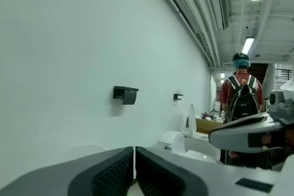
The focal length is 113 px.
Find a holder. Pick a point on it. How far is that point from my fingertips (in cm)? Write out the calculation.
Where the fingertips would meet: at (140, 143), depth ≈ 11.0 cm
Holder: at (125, 94), depth ≈ 79.7 cm
Ahead = object depth − fingertip depth = 79.7 − 11.0 = 68.7 cm
Right of the fingertips ≈ -6.2 cm
Down from the fingertips ≈ -3.3 cm
Straight-line distance = √(ahead² + right² + down²) = √(68.7² + (-6.2)² + (-3.3)²) = 69.1 cm
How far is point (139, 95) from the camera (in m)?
1.060
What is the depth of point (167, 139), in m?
1.047
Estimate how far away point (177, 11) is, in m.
1.512
